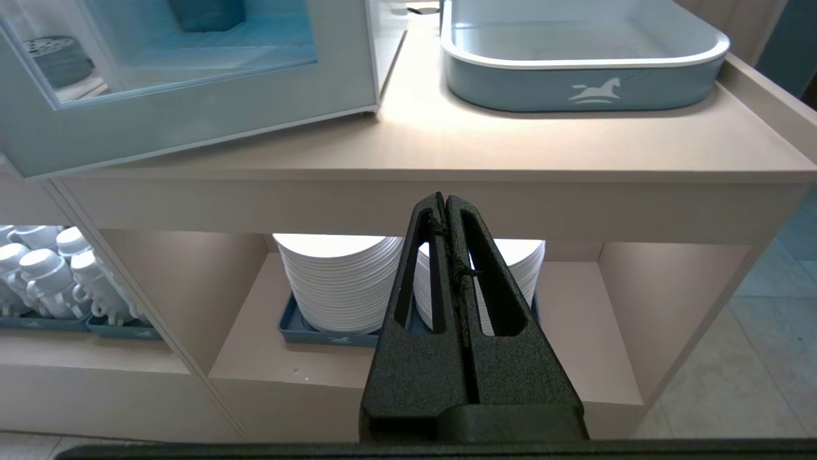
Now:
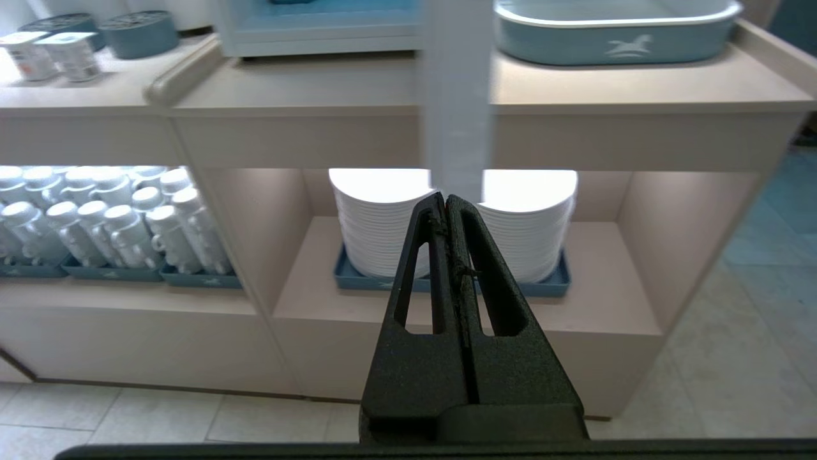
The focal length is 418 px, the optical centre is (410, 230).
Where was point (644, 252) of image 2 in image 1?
[627, 303]
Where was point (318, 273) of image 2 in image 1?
[266, 323]
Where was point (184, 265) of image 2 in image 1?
[114, 315]
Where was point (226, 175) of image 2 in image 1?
[136, 231]
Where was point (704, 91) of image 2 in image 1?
[688, 152]
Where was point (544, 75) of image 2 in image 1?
[496, 125]
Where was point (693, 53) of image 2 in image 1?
[676, 99]
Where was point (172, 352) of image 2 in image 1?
[108, 407]
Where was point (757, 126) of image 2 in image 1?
[752, 195]
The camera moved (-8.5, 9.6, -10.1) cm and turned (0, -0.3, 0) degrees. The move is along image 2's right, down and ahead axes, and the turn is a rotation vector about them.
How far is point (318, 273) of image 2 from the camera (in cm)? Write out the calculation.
Match in image 1: (266, 323)
Lens distortion: small
With the camera's turn undone = (266, 323) rotated by (0, 0.3, 0) degrees = (268, 323)
Disparity in x = 268 - 318 = -50 px
Pixels from centre = 268 - 410 = -142 px
Depth = (focal length * move right - pixels from centre * move ahead) / disparity = (418 * (-8.5) - (-142) * (-10.1)) / (-50) = (-3553 - 1434.2) / (-50) = -4987.2 / (-50) = 99.7 cm
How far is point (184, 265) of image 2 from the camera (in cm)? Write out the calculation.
Match in image 1: (114, 315)
Lens distortion: small
With the camera's turn undone = (114, 315) rotated by (0, 0.3, 0) degrees = (117, 315)
Disparity in x = 117 - 184 = -67 px
Pixels from centre = 117 - 410 = -293 px
Depth = (focal length * move right - pixels from centre * move ahead) / disparity = (418 * (-8.5) - (-293) * (-10.1)) / (-67) = (-3553 - 2959.3) / (-67) = -6512.3 / (-67) = 97.2 cm
